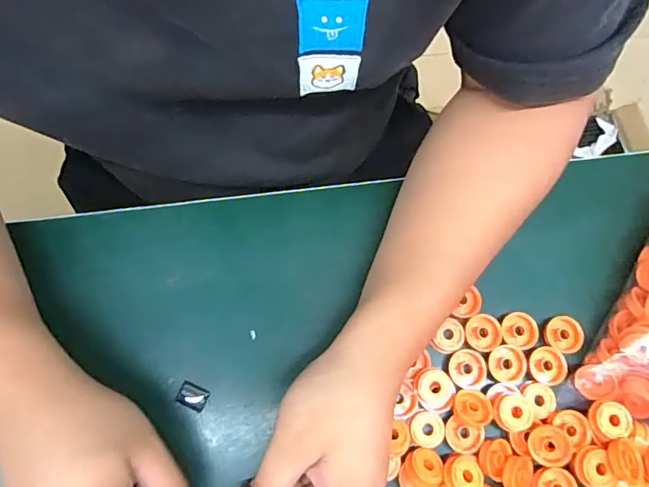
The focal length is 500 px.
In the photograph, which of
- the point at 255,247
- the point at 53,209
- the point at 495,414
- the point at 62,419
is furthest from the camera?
the point at 53,209

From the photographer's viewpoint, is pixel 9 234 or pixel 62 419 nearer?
pixel 62 419

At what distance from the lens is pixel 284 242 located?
37.2cm

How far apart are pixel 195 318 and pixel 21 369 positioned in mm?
113

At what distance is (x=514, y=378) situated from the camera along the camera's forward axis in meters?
0.342

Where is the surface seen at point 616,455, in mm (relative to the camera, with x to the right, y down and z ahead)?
(183, 132, 311)

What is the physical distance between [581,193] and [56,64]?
375 millimetres

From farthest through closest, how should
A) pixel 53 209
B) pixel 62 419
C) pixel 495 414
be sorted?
pixel 53 209
pixel 495 414
pixel 62 419

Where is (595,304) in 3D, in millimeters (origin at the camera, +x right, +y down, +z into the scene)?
(205, 46, 377)

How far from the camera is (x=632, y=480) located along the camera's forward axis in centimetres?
30.7

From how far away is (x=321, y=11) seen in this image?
25.4 cm

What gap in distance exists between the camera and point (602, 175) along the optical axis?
393mm

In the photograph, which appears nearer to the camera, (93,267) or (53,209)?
(93,267)

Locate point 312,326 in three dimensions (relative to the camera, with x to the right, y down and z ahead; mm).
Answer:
(-9, 60, 357)

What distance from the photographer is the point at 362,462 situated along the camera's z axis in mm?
256

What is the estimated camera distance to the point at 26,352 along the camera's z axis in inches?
10.61

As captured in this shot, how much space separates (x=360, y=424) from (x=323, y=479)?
3.4 centimetres

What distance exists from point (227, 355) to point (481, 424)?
0.177m

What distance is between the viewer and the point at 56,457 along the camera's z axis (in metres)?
0.240

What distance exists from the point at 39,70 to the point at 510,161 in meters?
0.280

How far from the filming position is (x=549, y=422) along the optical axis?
33.2 cm

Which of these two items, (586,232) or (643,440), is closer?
(643,440)

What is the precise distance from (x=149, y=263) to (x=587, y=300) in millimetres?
328
